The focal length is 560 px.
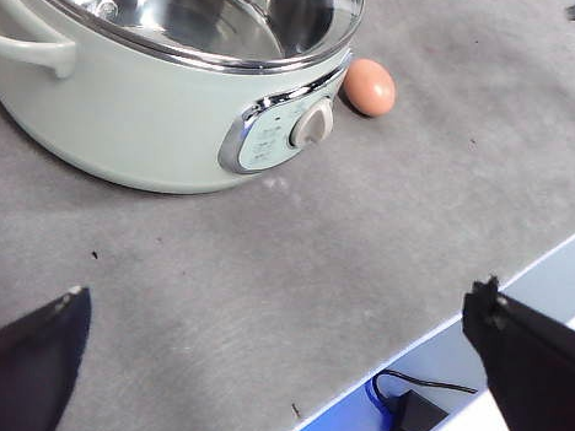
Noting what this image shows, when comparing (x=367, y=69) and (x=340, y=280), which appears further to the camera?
(x=367, y=69)

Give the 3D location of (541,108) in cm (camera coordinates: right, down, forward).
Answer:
(29.5, -12.5, 65.1)

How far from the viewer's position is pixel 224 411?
335 mm

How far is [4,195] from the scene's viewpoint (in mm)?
355

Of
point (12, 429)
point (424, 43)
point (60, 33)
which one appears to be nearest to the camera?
point (12, 429)

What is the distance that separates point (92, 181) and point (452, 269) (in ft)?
0.954

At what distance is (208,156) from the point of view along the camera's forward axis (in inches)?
13.64

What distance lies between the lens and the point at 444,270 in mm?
461

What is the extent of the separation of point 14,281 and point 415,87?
428 mm

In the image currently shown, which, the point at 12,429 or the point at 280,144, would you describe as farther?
the point at 280,144

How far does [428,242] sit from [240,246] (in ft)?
0.548

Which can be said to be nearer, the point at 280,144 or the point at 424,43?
the point at 280,144

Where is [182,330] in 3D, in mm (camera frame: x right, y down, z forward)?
(-66, 72, 352)

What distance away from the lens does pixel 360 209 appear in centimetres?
46.3

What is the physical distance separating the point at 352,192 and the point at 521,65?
36.1 centimetres

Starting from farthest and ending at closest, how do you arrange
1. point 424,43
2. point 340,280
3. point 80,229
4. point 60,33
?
1. point 424,43
2. point 340,280
3. point 80,229
4. point 60,33

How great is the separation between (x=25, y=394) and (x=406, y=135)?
1.558ft

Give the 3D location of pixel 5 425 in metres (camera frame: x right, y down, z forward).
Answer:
(-0.049, 0.036, 0.098)

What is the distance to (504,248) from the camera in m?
0.500

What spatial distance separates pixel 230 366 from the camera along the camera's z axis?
351 millimetres

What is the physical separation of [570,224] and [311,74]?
356mm

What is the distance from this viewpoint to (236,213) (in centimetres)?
41.5

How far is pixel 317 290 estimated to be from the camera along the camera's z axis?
1.328 feet
